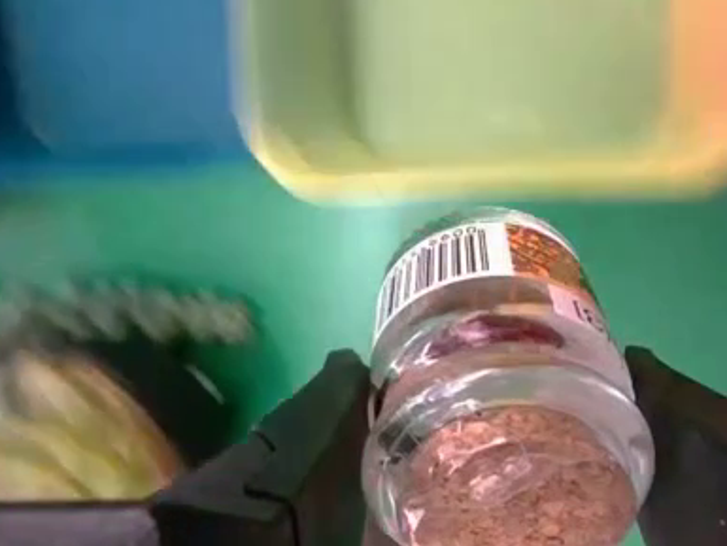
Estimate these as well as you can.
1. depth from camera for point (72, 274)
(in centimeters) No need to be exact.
26
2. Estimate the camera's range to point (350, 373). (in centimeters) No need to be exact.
9
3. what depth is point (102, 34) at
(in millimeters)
239
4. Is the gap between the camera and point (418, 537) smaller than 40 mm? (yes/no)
no
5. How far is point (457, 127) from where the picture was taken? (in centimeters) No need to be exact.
22
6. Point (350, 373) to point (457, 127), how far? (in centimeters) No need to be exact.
14
